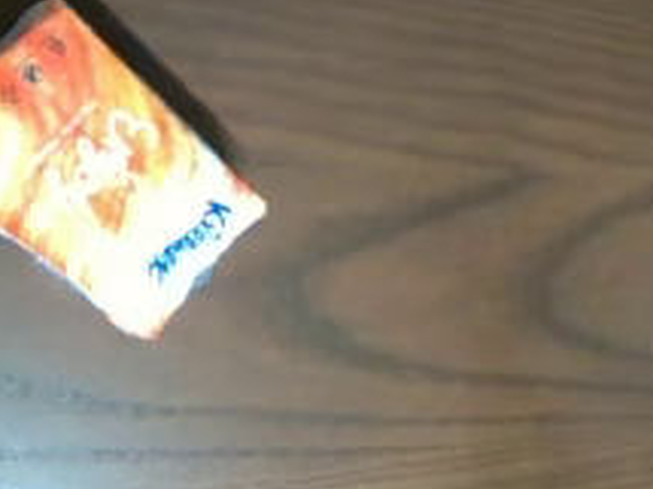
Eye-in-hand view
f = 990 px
The camera is separated from point (560, 475) by 0.366 m.
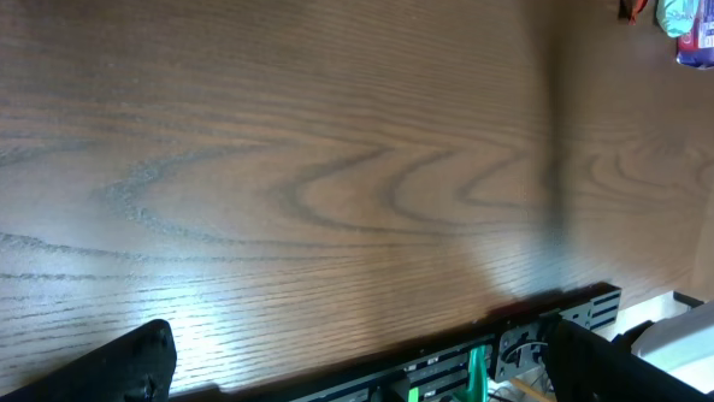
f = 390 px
The camera is separated from point (15, 259) by 0.225 m.
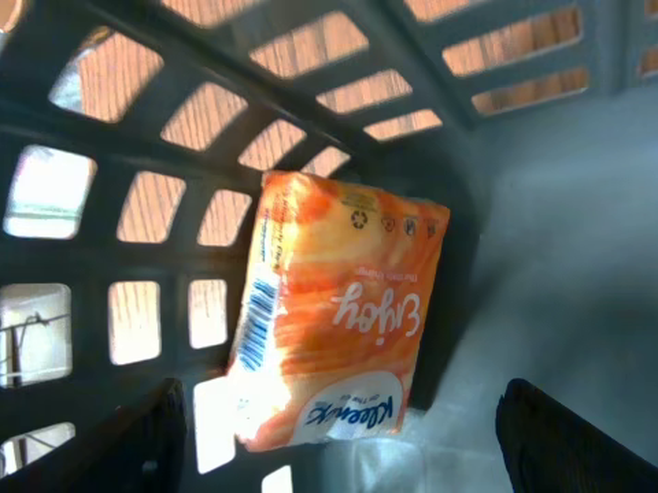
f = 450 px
The camera is separated from point (347, 159) by 0.145 m.
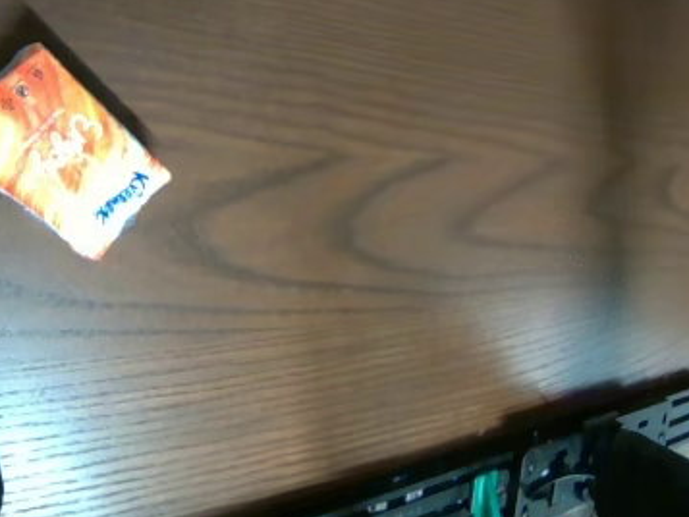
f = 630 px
The camera is separated from point (493, 419) by 0.479 m.
